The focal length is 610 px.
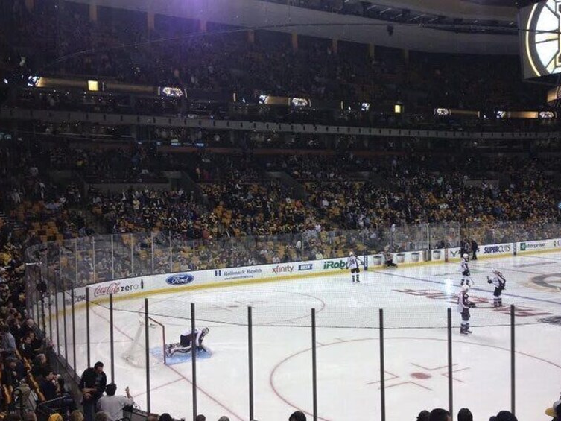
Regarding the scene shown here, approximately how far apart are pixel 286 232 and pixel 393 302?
8006 mm

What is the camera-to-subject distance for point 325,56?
39.7 metres

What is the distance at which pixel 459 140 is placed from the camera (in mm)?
44586

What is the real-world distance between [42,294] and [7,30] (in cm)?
1943

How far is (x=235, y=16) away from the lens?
1328 inches

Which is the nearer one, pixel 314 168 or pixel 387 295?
pixel 387 295

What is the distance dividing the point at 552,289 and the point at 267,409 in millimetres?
12877

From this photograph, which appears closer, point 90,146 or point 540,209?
point 90,146

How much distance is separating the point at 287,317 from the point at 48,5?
22144mm

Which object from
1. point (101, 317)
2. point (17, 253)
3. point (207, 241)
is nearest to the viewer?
point (101, 317)

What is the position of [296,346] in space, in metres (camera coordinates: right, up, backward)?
(0.32, -2.64, -11.79)

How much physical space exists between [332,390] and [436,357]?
107 inches

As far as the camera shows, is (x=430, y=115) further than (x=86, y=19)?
Yes

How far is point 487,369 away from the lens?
398 inches

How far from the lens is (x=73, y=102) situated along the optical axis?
2666cm

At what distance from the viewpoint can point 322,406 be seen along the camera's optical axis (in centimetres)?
848

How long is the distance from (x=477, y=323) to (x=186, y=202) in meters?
14.3

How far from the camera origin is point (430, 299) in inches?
674

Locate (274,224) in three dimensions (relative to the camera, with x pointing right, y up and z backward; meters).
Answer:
(-0.24, -0.58, -25.16)

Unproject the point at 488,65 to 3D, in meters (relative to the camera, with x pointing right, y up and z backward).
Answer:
(16.24, 11.35, -47.37)

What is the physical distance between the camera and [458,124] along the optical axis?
1683 inches

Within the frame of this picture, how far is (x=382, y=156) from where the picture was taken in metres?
39.7

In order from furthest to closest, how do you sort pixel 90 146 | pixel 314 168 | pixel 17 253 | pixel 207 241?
1. pixel 314 168
2. pixel 90 146
3. pixel 207 241
4. pixel 17 253
